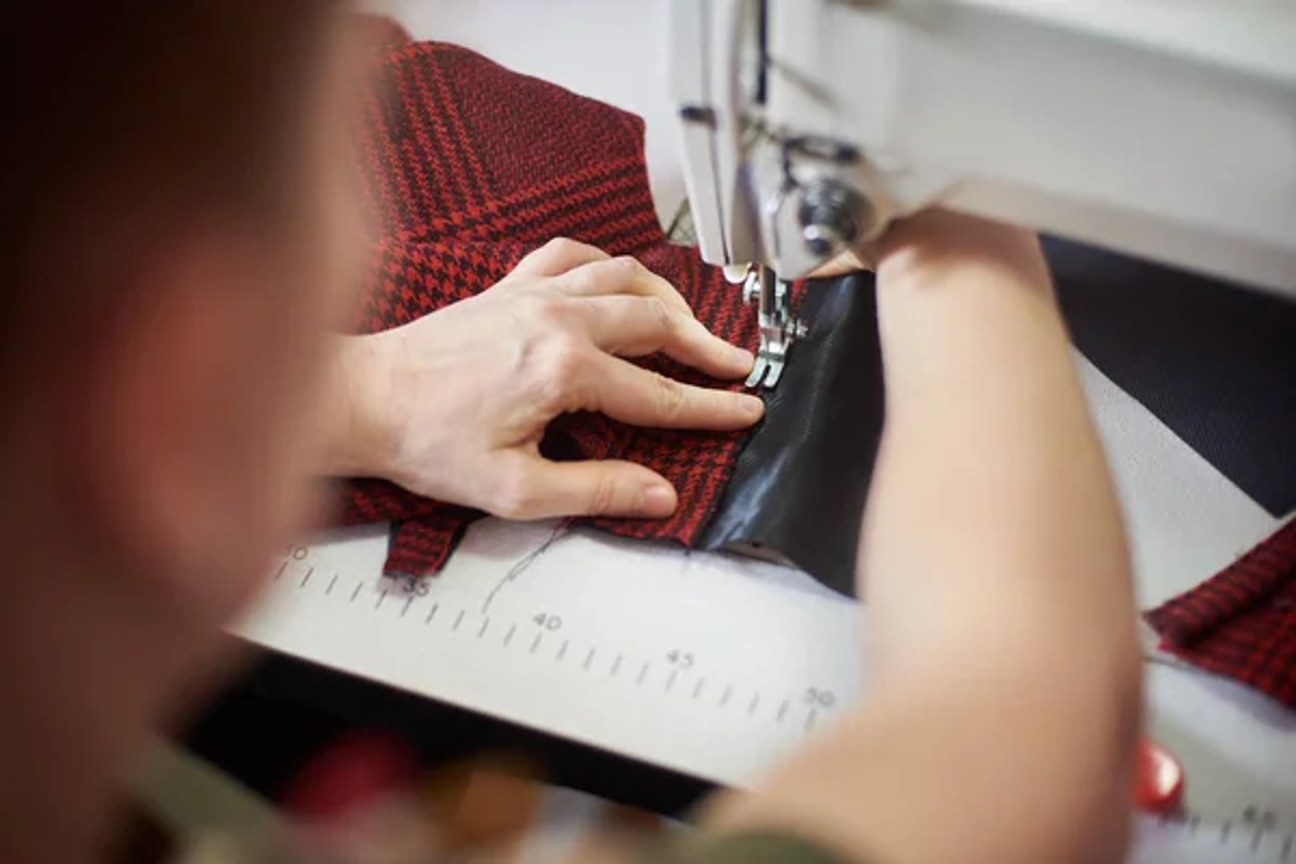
- Judging from the image, how far is the sewing machine presser foot located at (x=772, y=325) from the knitted red textile located at (x=482, y=221)?
- 13.0 cm.
- Length of the sewing machine presser foot located at (x=772, y=325) (longest side)?
- 4.3 cm.
- Grasp planning: width of the sewing machine presser foot located at (x=772, y=325)?
- 1.6 cm.
